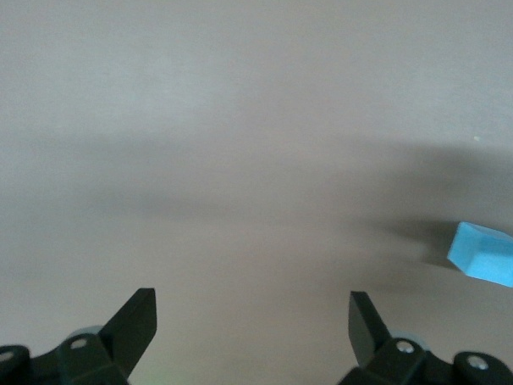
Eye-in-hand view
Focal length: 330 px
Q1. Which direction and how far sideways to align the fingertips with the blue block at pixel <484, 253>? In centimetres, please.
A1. right: 26.8 cm

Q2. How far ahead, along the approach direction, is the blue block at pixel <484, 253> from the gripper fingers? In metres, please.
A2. 0.232 m

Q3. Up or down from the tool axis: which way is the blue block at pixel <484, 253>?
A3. down

